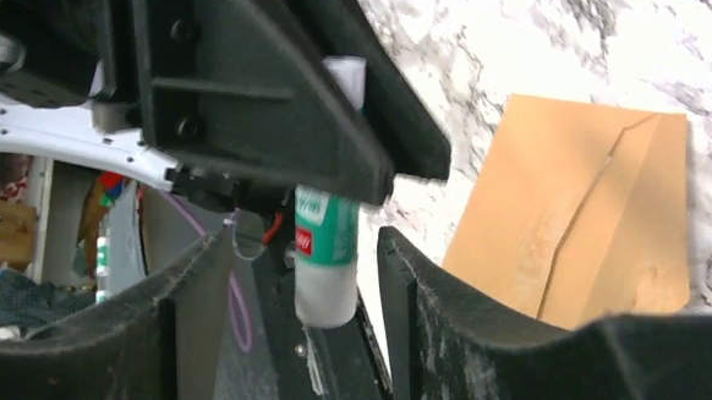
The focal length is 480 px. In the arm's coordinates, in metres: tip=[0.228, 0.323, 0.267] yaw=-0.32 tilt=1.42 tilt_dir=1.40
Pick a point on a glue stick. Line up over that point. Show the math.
Glue stick: pixel (327, 219)
Where the gripper would land: (593, 330)
Gap right in the image ≈ 0.016 m (measured in the arm's xy plane; from this camera angle, the point appears left of the landing spot)
Gap up in the image ≈ -0.002 m
Image right, in the arm's axes = (cos(yaw), sin(yaw)) = (cos(-0.32), sin(-0.32)) = (0.949, -0.315)
Image up, in the arm's axes = (-sin(yaw), cos(yaw)) = (0.315, 0.949)
Move = gap right * image right + gap up * image up = 0.016 * (0.949, -0.315) + (-0.002) * (0.315, 0.949) = (0.015, -0.007) m
Goal = tip + move = (0.228, 0.323) + (0.015, -0.007) = (0.243, 0.316) m
Length of the move = sqrt(0.015^2 + (-0.007)^2) = 0.017 m
Already lined up (within 0.02 m)? 0.017 < 0.02, so yes
